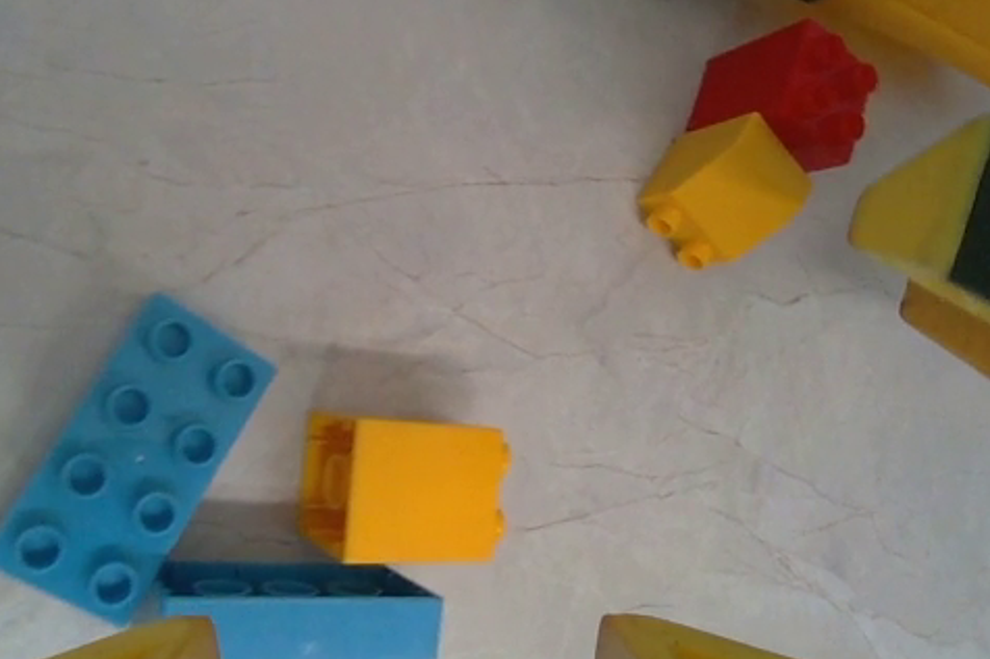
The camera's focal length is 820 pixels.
| est. length of the yellow lego at (x=396, y=493) (centimetres) | 4.8 |
| the blue lego at (x=90, y=531) physical width (centimetres) | 3.1 |
| camera range to the red lego at (x=797, y=77) (centimetres) | 23.2 |
